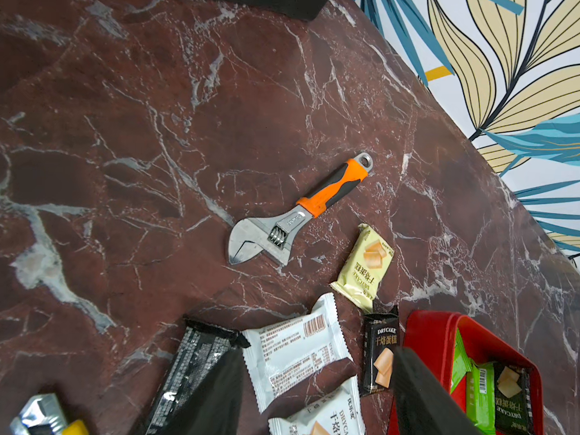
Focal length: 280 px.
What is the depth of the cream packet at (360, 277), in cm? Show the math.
True size ≈ 7.2 cm
Endpoints: (350, 300), (380, 237)
Apparent size = √((380 − 350)² + (300 − 237)²) = 70 px
Depth = focal length × true size ÷ apparent size = 280 × 7.2 ÷ 70 = 28.8 cm
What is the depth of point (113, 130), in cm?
20.7
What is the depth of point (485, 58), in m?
0.425
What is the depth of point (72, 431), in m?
0.153
